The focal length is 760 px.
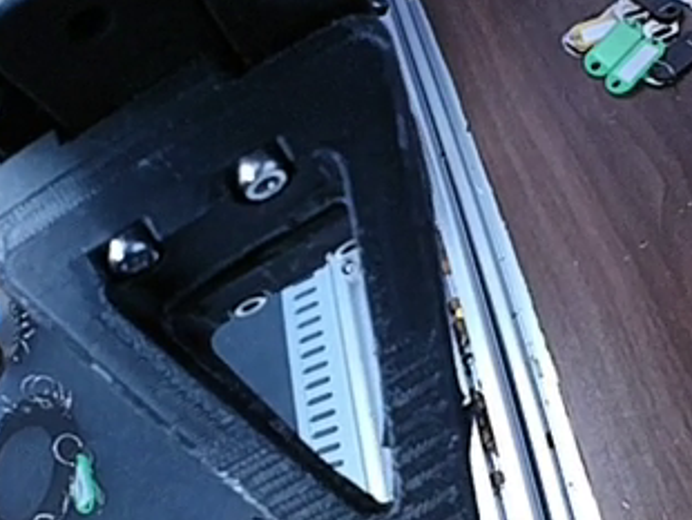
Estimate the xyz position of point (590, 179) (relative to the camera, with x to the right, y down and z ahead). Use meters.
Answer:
(0.145, -0.048, 0.434)

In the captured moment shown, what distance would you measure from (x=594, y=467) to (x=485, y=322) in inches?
4.26

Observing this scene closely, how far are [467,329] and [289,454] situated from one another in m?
0.344

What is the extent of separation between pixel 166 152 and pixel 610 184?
374mm

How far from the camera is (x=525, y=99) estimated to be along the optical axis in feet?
1.592

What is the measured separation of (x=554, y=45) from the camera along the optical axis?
493 mm

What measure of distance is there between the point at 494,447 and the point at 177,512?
0.217m

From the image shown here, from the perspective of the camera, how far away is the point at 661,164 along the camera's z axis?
1.358ft

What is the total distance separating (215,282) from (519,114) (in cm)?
40.0

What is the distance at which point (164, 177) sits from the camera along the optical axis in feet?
0.324

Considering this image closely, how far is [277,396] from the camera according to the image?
47.5cm

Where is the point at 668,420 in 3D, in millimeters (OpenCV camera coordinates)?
(161, 81, 350)

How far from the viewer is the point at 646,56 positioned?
0.444 m

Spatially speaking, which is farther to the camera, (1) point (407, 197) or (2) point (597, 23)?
(2) point (597, 23)

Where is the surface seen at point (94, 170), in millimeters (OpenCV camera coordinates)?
(-34, -12, 99)

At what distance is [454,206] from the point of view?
47.6 cm

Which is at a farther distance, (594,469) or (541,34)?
(541,34)

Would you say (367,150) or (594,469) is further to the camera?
(594,469)

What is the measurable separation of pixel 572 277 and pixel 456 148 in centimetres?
13.1

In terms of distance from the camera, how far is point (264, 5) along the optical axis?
0.091 meters

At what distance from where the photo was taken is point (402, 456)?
9.7 centimetres

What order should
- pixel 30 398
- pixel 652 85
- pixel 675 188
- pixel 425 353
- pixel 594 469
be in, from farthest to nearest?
pixel 30 398 > pixel 652 85 > pixel 675 188 > pixel 594 469 > pixel 425 353

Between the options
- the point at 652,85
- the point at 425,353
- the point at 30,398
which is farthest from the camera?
the point at 30,398
